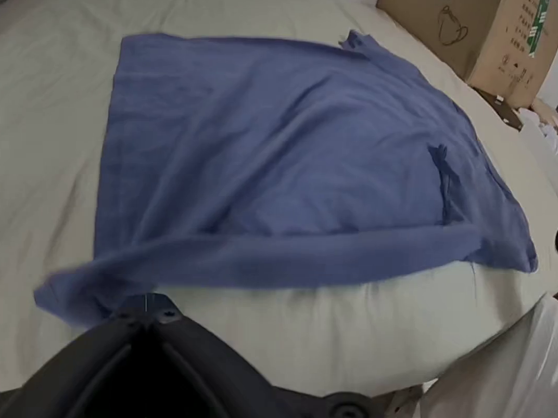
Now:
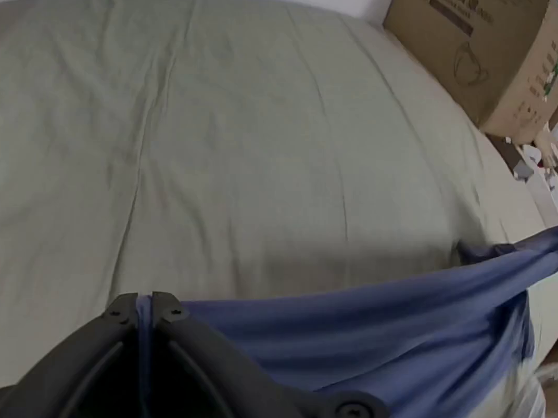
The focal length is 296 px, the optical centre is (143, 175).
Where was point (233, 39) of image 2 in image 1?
[228, 2]
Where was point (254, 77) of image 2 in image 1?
[243, 22]
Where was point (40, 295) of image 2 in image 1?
[60, 127]
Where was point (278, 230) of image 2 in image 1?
[255, 96]
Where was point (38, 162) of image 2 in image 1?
[67, 62]
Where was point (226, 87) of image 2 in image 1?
[218, 26]
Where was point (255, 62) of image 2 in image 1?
[245, 15]
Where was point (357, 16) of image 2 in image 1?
out of view
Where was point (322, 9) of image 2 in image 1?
out of view
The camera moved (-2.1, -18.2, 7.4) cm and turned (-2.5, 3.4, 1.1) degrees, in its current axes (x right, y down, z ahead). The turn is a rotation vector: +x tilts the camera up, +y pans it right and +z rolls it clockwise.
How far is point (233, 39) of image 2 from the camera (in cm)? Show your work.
Same point in image 1: (228, 2)
Lens distortion: too large to triangulate
Depth ≈ 57.1 cm
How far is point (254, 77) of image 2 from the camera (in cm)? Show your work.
Same point in image 1: (243, 22)
Lens distortion: too large to triangulate
Depth ≈ 47.8 cm
